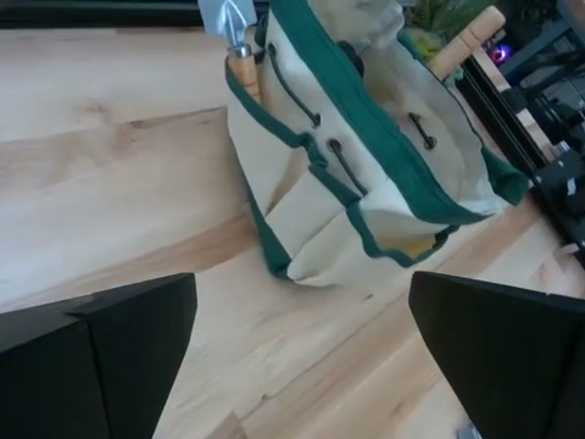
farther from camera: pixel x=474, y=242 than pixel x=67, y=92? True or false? true
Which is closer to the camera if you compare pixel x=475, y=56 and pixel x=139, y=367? pixel x=139, y=367
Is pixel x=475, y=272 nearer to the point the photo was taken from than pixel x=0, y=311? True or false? false
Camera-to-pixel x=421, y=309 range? 0.108m
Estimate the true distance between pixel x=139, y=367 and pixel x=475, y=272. 0.437m
